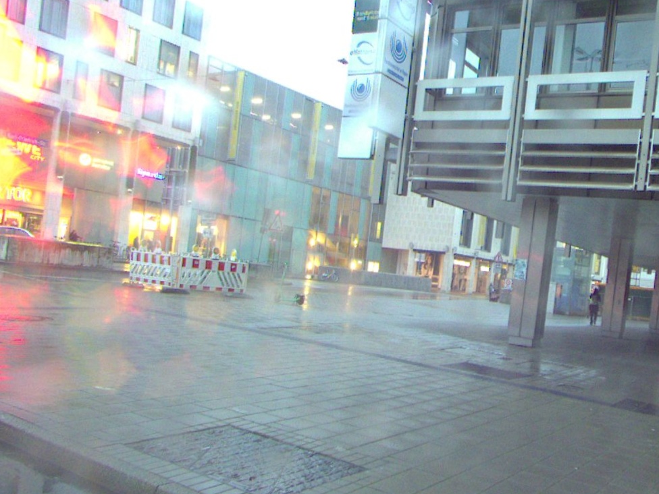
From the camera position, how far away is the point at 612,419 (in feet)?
23.0

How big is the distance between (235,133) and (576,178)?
5248 cm

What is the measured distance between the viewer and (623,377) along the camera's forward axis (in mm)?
10415

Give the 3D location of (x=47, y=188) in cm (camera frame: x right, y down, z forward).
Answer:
(-1842, -362, 4888)

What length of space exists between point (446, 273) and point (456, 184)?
60580 mm

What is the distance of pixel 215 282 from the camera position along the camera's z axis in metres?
20.8

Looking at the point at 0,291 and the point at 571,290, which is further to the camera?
the point at 571,290

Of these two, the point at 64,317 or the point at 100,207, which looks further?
the point at 100,207

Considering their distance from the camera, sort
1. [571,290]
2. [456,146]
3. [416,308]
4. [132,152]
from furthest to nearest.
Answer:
[132,152], [571,290], [416,308], [456,146]

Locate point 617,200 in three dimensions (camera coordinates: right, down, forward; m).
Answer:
(5.62, -0.91, 12.39)

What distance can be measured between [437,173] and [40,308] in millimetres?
8166

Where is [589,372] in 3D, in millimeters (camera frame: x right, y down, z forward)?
(4441, 2057, 10786)

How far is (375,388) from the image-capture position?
25.4ft

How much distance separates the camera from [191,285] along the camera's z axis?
20.4 m

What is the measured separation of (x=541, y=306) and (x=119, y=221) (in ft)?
143

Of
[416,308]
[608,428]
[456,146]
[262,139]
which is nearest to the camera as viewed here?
[608,428]

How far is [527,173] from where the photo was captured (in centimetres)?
1344

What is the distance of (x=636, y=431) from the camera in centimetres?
658

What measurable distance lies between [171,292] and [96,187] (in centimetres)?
3740

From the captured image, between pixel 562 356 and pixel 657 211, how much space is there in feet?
12.1

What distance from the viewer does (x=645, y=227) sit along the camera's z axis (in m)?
16.2

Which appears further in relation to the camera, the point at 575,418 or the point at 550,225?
the point at 550,225

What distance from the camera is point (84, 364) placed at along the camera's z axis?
26.1ft
